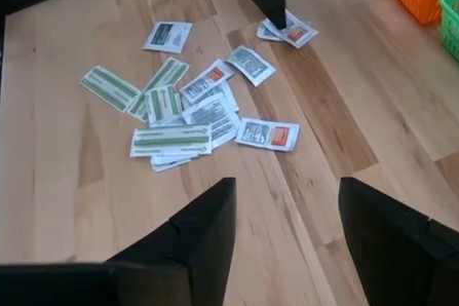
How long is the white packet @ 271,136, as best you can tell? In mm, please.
That's around 63 millimeters.
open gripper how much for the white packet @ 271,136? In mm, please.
Probably around 29 millimeters.
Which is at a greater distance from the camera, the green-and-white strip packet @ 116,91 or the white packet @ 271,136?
The green-and-white strip packet is more distant.
